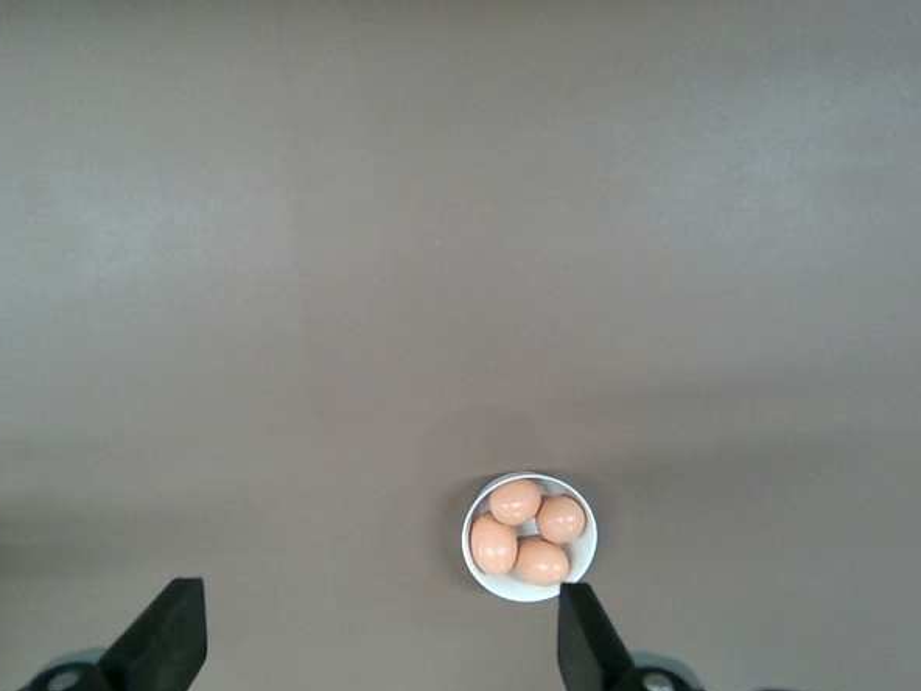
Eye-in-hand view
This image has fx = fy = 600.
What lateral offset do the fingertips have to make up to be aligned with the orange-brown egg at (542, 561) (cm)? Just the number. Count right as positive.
11.4
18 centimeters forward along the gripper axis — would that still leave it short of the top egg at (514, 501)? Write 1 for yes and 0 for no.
1
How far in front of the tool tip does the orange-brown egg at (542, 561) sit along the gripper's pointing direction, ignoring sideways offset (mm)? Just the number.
342
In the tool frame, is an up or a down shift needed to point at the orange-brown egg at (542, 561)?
down
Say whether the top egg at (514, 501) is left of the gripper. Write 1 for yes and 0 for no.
0
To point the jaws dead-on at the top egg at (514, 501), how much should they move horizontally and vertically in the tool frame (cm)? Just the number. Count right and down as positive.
8.9, 8.8
